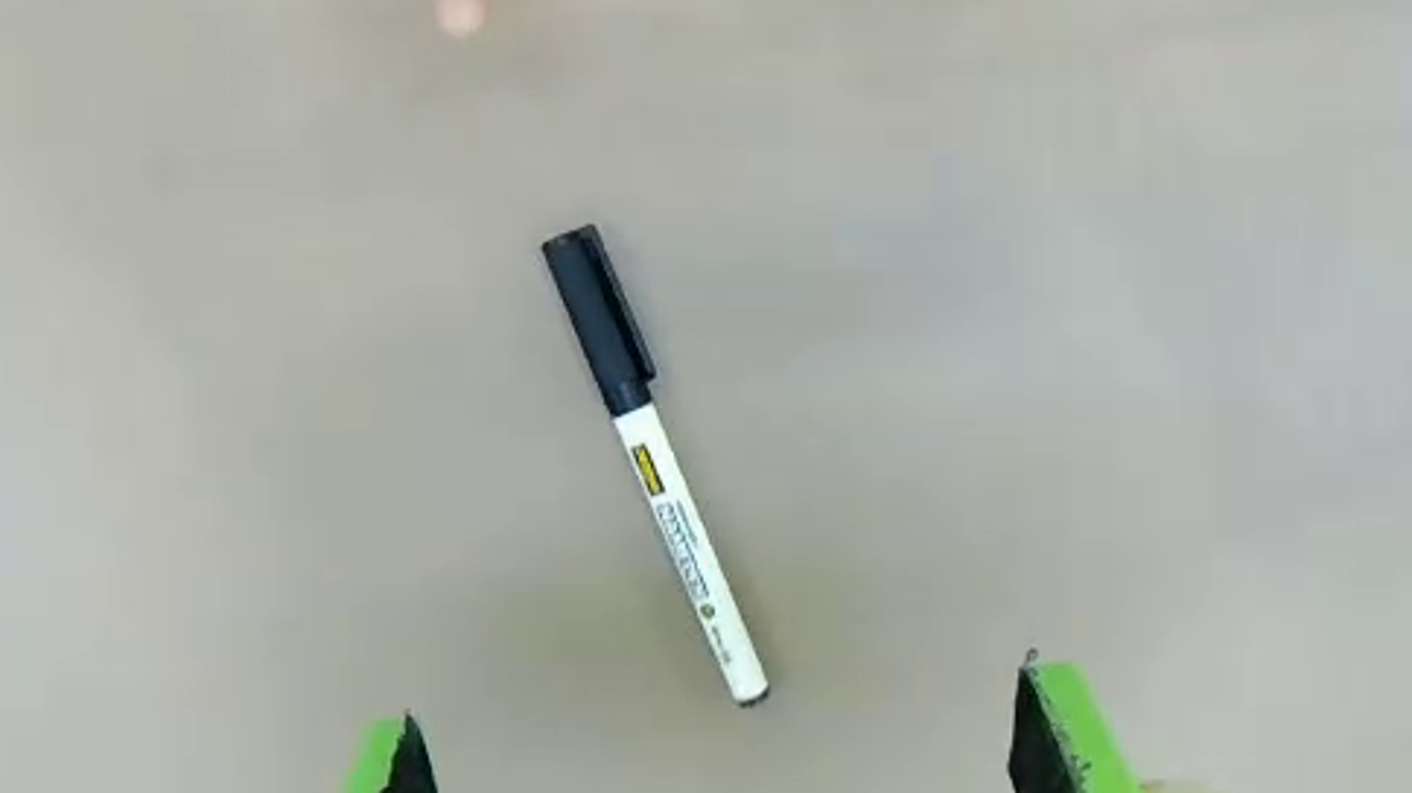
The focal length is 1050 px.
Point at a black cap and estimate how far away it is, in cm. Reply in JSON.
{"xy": [608, 336], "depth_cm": 28.2}
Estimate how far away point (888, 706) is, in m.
0.298
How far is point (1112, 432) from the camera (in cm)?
28.6
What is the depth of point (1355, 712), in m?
0.292
